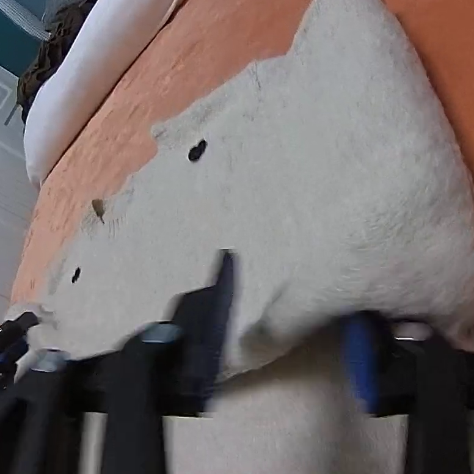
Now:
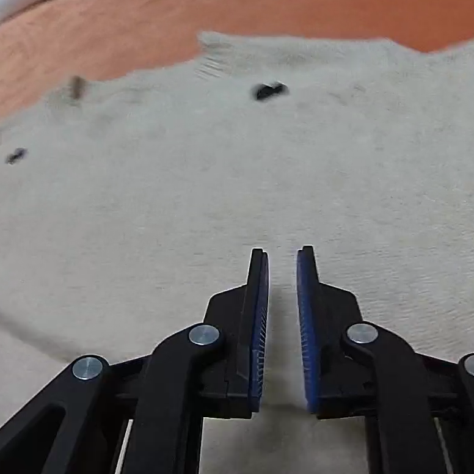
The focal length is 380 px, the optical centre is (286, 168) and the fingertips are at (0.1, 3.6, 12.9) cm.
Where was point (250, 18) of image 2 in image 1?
[190, 92]
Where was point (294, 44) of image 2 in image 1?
[200, 104]
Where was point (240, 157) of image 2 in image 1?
[196, 205]
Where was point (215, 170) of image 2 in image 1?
[186, 222]
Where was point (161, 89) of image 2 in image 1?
[141, 182]
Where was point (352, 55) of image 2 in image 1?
[234, 90]
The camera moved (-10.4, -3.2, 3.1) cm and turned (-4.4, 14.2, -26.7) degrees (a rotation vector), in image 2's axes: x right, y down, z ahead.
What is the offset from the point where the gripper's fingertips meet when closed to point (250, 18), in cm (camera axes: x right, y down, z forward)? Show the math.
Match in image 1: (190, 92)
Lens distortion: small
Without the rotation = (190, 92) rotated by (4.4, -14.2, 26.7) degrees = (140, -8)
Shift in x = 140 - 250 = -110 px
Pixels from centre = 140 - 286 = -146 px
Depth = (focal length × move right - pixels from centre × move ahead) / shift = (380 × (-10.4) - (-146) × 3.1) / (-110) = (-3952 - (-452.6)) / (-110) = -3499.4 / (-110) = 31.8 cm
Right of the camera ≈ -3.2 cm
Down from the camera ≈ -13.3 cm
Offset = (right, down, depth) - fingertips = (-3.2, -13.3, 31.8) - (0.1, 3.6, 12.9) = (-3.3, -16.9, 18.9) cm
Between the fingers? no
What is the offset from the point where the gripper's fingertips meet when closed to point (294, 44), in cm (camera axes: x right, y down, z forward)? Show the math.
Match in image 1: (200, 104)
Lens distortion: small
Without the rotation = (200, 104) rotated by (4.4, -14.2, 26.7) degrees = (144, 10)
Shift in x = 144 - 294 = -150 px
Pixels from centre = 144 - 286 = -142 px
Depth = (focal length × move right - pixels from centre × move ahead) / shift = (380 × (-10.4) - (-142) × 3.1) / (-150) = (-3952 - (-440.2)) / (-150) = -3511.8 / (-150) = 23.4 cm
Right of the camera ≈ 0.5 cm
Down from the camera ≈ -8.0 cm
Offset = (right, down, depth) - fingertips = (0.5, -8.0, 23.4) - (0.1, 3.6, 12.9) = (0.4, -11.6, 10.5) cm
Between the fingers? no
